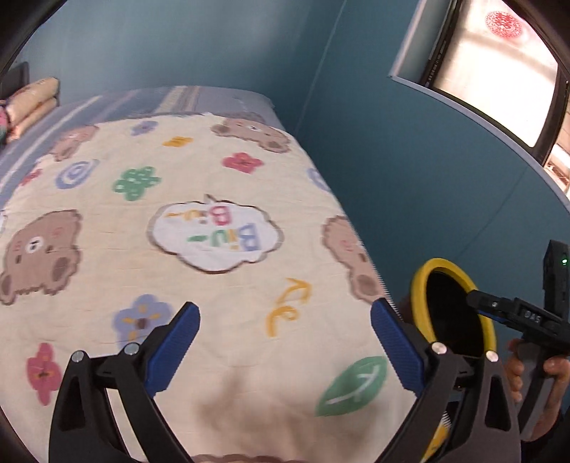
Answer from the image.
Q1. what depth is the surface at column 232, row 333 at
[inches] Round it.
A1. The depth is 9 in.

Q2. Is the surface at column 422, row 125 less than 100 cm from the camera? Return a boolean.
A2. true

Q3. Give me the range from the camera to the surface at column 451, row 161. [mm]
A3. Approximately 487 mm.

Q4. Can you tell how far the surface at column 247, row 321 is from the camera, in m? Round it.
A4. 0.24 m, roughly.

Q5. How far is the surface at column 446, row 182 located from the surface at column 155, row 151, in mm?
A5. ~796 mm

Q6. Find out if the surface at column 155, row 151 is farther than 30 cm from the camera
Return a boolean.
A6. true

